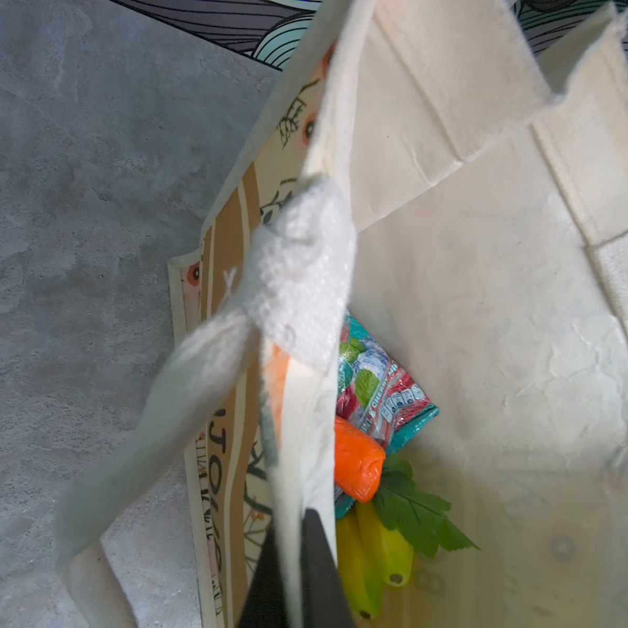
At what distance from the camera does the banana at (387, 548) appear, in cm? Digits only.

21.7

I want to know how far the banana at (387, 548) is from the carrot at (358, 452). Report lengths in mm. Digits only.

54

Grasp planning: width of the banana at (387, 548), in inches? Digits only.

0.9

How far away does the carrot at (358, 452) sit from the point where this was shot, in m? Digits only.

0.230

